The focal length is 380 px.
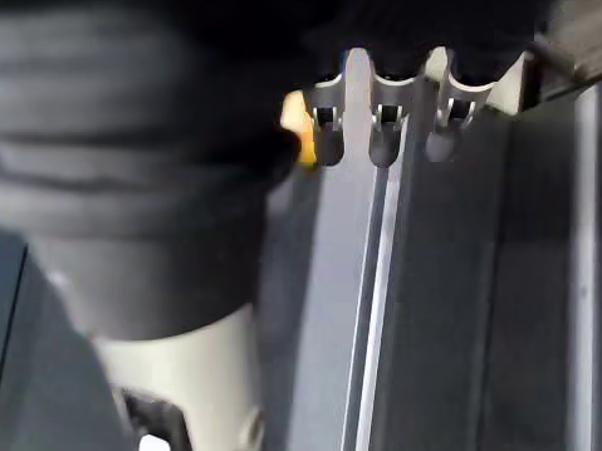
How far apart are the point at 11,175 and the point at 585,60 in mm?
842

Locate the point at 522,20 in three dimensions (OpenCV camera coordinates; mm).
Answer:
(39, -36, 65)

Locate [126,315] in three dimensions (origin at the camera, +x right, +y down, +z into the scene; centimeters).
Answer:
(-3.8, 2.0, 8.5)

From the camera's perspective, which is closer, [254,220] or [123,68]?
[123,68]

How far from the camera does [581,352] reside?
443mm

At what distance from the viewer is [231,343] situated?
98mm

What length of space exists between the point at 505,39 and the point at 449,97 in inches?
2.45

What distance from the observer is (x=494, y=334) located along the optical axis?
563 mm

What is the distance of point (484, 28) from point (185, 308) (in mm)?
81

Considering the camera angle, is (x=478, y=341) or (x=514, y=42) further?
(x=478, y=341)

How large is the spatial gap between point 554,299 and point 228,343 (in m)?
0.541

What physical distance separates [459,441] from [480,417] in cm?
4.9

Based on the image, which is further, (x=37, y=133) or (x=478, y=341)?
(x=478, y=341)

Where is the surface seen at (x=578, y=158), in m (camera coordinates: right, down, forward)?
(0.390, -0.094, 0.513)

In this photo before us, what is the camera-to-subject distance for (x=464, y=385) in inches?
22.32

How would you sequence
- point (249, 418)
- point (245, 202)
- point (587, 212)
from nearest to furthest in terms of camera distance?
1. point (245, 202)
2. point (249, 418)
3. point (587, 212)

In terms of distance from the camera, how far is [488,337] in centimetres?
57.3

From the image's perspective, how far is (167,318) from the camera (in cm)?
8.6

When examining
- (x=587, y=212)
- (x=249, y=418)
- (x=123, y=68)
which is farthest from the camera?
(x=587, y=212)

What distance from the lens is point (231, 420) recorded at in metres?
0.118

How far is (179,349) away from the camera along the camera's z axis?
0.093 metres

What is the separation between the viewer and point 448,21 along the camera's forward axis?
0.065 m

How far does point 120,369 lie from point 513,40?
11.4 cm
